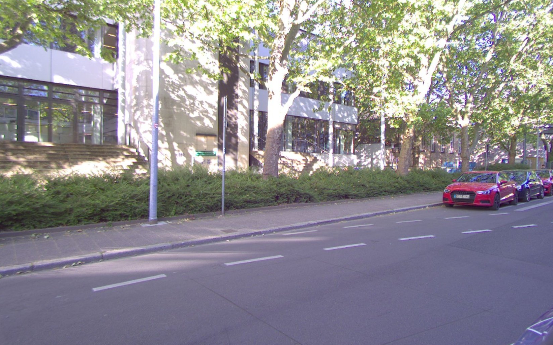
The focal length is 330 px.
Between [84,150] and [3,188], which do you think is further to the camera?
[84,150]

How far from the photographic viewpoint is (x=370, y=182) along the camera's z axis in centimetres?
1483

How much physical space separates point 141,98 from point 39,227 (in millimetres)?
10810

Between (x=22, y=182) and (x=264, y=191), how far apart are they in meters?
6.23

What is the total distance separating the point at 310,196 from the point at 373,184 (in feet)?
12.8

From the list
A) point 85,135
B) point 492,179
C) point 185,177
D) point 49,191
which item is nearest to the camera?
point 49,191

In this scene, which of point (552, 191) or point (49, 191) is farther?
point (552, 191)

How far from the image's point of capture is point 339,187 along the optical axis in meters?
13.1

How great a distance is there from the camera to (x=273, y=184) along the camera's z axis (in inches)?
432

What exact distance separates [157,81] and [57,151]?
8600mm

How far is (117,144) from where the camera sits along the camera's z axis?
15.8 metres

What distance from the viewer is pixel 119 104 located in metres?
15.9

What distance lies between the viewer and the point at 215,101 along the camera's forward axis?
18.3 metres

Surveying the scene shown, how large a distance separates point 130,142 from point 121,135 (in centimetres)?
76

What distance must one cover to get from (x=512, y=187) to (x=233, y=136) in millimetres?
13372

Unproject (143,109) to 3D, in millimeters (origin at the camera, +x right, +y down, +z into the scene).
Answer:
(-6568, -3009, 16315)

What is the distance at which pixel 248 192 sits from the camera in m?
10.4

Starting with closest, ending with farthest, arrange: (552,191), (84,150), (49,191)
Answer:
(49,191), (84,150), (552,191)

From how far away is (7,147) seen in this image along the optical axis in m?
12.5

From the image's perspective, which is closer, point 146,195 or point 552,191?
point 146,195

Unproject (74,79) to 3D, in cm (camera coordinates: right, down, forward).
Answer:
(-1104, -493, 1796)

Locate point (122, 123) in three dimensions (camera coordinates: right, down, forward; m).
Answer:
(-7.48, -2.27, 15.99)

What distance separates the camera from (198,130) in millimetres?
17657
